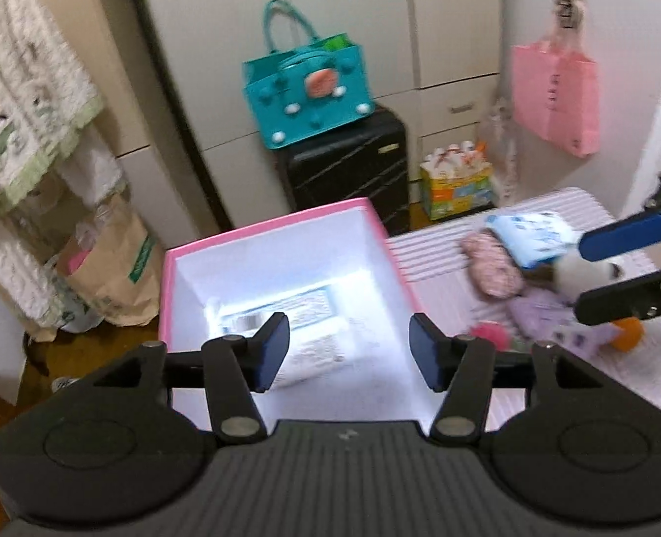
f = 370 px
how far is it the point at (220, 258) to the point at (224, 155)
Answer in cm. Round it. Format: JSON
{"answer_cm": 77}
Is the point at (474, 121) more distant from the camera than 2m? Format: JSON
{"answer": false}
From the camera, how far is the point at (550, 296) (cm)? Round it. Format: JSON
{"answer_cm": 34}
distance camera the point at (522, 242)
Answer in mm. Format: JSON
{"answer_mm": 378}
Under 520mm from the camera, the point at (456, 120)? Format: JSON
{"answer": false}
